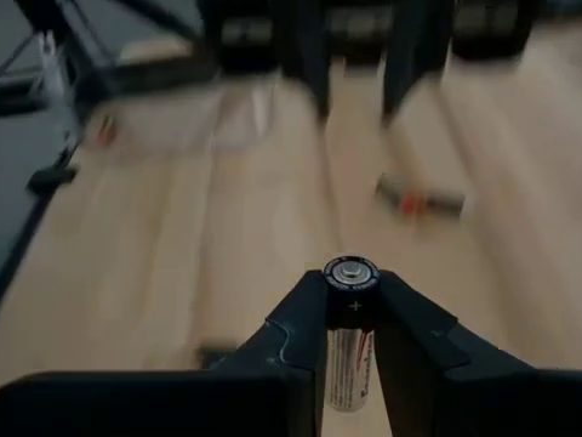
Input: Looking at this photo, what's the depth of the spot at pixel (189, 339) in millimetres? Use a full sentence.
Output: The z-distance from the camera to the spot at pixel (189, 339) is 331 millimeters.
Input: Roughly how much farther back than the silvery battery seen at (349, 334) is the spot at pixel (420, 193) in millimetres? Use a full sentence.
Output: How much farther the spot at pixel (420, 193) is than the silvery battery seen at (349, 334) from the camera: 281 millimeters.
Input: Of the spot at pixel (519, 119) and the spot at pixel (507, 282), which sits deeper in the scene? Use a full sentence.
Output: Of the spot at pixel (519, 119) and the spot at pixel (507, 282), the camera is farther from the spot at pixel (519, 119).
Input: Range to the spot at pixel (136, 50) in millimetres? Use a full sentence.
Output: The spot at pixel (136, 50) sits 641 millimeters from the camera.
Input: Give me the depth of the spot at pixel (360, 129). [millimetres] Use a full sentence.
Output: The spot at pixel (360, 129) has a depth from the camera of 466 millimeters.
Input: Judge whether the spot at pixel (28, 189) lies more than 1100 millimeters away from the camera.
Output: No.
